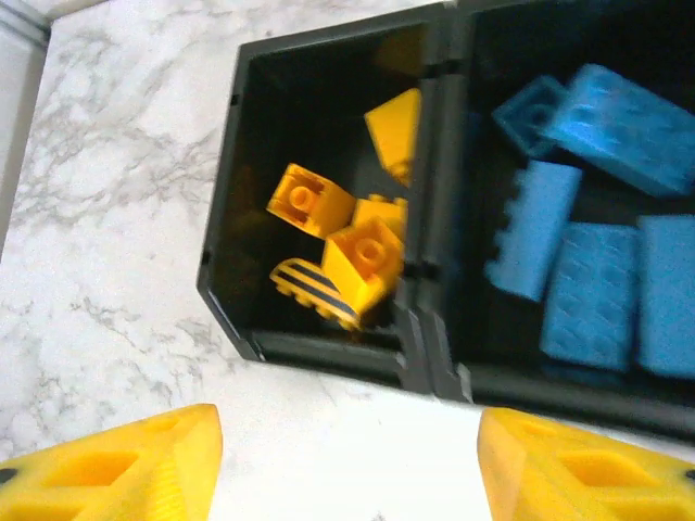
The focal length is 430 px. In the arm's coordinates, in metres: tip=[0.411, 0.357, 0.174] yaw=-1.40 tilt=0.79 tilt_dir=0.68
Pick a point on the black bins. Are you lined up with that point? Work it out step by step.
Black bins: at (434, 364)
Where the gripper would land if lowered straight down: (464, 397)
Error right in the image ≈ -0.007 m
Error up in the image ≈ 0.015 m
Image right, in the arm's axes = (cos(yaw), sin(yaw)) = (cos(-1.40), sin(-1.40)) = (0.170, -0.985)
Image up, in the arm's axes = (-sin(yaw), cos(yaw)) = (0.985, 0.170)
Move = error right · image right + error up · image up = -0.007 · (0.170, -0.985) + 0.015 · (0.985, 0.170) = (0.014, 0.009) m
Target = tip + move = (0.411, 0.357) + (0.014, 0.009) = (0.425, 0.366) m
Distance to move = √(0.014² + 0.009²) = 0.017 m
Lined up (within 0.02 m)? 0.017 < 0.02, so yes
